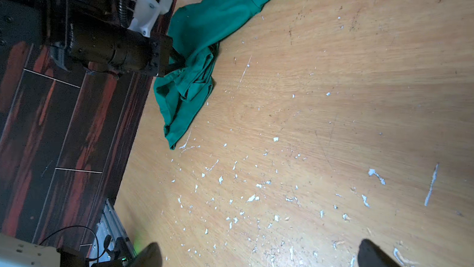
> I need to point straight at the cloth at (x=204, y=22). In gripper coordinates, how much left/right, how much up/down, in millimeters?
98 mm to the left; 97 mm up
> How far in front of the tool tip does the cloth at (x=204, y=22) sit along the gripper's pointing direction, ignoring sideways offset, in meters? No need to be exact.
0.42 m
